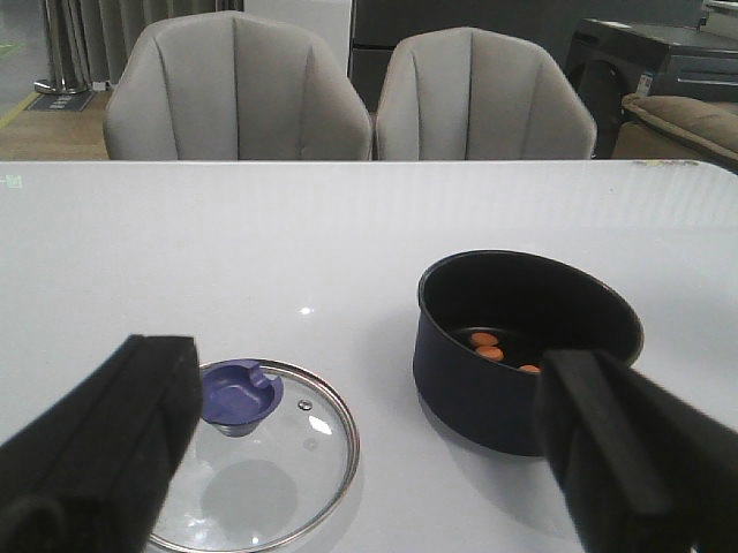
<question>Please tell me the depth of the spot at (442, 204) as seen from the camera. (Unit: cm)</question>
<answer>Depth: 81.5 cm.</answer>
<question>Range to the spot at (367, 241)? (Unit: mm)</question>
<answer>702 mm or so.</answer>
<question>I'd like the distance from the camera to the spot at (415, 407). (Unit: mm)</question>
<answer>That's 459 mm.</answer>
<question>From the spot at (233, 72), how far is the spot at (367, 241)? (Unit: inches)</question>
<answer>23.9 in or so.</answer>
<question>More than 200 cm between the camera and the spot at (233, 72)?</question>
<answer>No</answer>
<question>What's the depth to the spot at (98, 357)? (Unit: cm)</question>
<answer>Approximately 48.2 cm.</answer>
